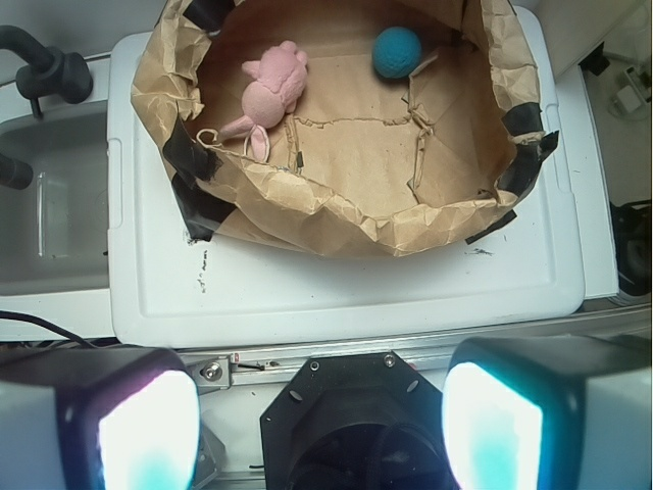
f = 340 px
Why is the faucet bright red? The faucet isn't red; it's dark gray.
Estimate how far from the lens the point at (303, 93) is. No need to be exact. Depth: 28 cm.
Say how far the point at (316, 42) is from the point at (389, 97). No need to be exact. Just about 8 cm.
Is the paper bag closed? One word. No
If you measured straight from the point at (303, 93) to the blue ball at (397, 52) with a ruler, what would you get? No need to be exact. Estimated: 8 cm.
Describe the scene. An open brown paper bag patched with black tape sits on a white plastic surface, holding a pink stuffed toy and a ball. A gray sink with a dark faucet is on the left. Parts of the gripper, with two brightly glowing pads, show along the bottom.
